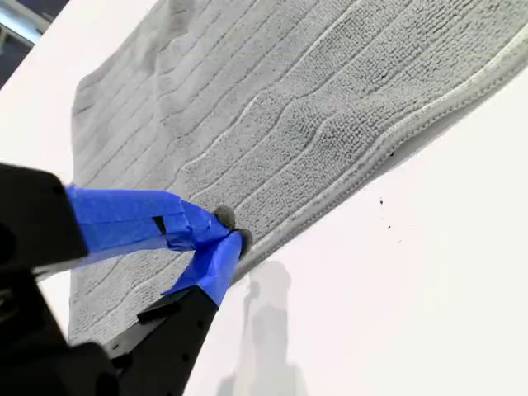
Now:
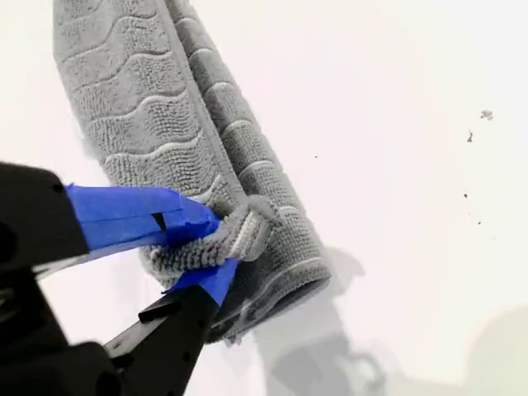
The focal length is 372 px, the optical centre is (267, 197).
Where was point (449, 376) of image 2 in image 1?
out of view
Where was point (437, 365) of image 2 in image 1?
out of view
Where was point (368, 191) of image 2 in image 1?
[310, 230]
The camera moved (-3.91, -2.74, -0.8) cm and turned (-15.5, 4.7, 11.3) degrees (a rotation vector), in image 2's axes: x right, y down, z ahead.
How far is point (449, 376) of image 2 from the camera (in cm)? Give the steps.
Same point in image 1: out of view, so can't triangulate
Depth: about 14.1 cm
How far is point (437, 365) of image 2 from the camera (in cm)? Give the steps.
Same point in image 1: out of view, so can't triangulate
Depth: about 14.3 cm
